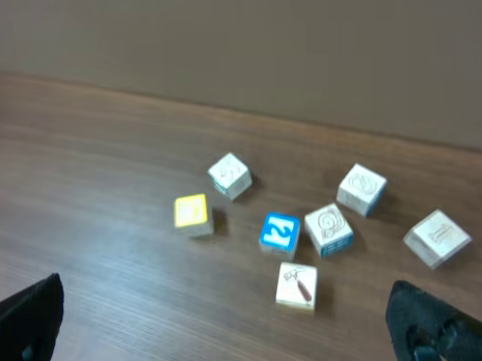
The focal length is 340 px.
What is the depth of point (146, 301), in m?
0.31
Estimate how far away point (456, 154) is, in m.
0.33
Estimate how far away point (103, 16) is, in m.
0.36
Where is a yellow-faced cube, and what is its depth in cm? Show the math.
Position in the image: (192, 211)
Opposite edges: (190, 196), (195, 236)
Size in the image = sqrt((195 - 190)^2 + (236 - 196)^2) = 40 px
Real size: about 4.0 cm
Distance = focal length * real size / size in the image = 340 * 4.0 / 40 = 34.0 cm
